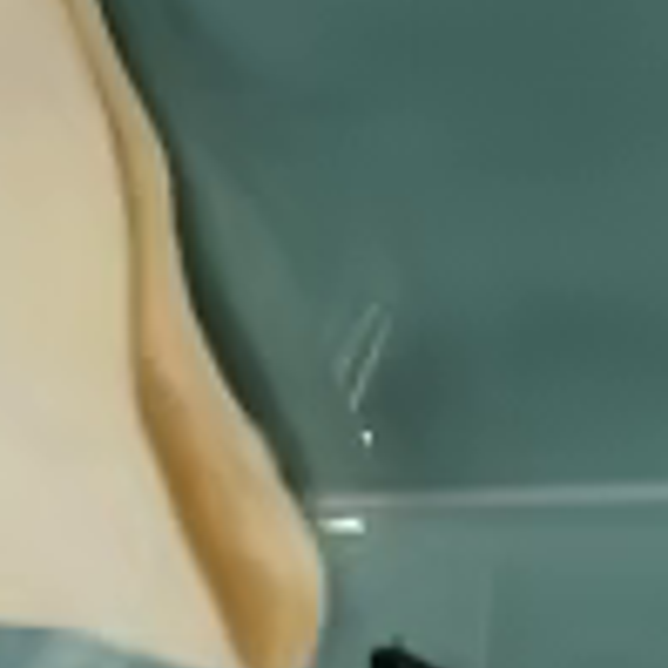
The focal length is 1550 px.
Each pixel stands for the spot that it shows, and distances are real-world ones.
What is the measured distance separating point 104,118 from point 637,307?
0.200 ft

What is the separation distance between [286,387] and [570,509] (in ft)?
0.118

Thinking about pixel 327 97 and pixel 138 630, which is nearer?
pixel 327 97

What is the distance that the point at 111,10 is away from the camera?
16.8 centimetres

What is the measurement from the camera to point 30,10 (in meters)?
0.168

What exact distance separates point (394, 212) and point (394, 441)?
3.2cm

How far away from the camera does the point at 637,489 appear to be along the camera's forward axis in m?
0.178

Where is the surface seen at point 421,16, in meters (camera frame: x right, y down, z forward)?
(0.008, -0.031, 0.155)

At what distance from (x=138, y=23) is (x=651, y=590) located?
87mm

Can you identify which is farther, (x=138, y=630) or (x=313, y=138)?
(x=138, y=630)

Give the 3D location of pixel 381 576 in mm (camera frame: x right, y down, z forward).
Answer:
(6, 31, 201)

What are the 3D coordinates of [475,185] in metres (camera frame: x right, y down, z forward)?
(0.014, -0.015, 0.164)

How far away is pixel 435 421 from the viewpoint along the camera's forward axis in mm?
183

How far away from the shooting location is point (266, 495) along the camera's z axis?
0.197 meters

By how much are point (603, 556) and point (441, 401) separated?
2.6 centimetres

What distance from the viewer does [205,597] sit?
0.207 m

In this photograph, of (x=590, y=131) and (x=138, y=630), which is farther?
(x=138, y=630)

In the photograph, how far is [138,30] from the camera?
16.8 centimetres

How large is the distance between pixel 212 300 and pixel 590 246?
0.047 metres

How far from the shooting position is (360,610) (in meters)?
0.207

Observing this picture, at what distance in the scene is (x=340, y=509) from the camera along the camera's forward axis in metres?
0.197
